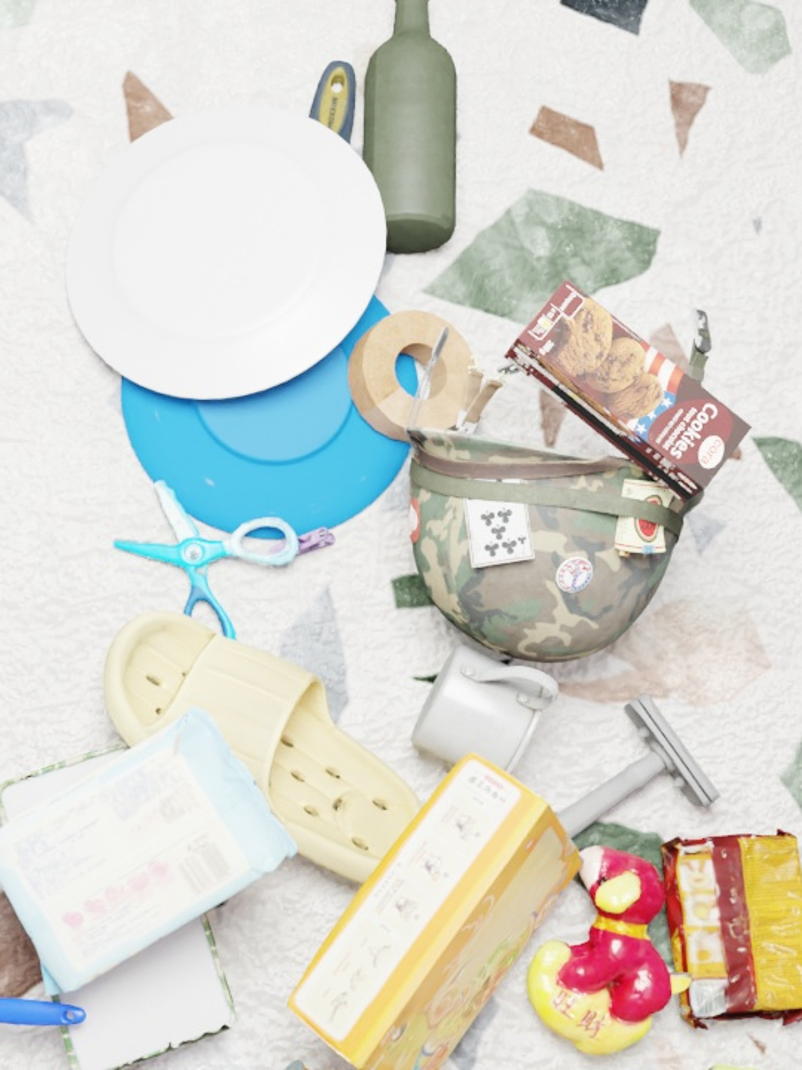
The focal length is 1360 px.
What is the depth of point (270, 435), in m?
0.999
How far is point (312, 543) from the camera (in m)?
0.989
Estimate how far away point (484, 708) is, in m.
0.901
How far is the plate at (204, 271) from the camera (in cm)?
99.9
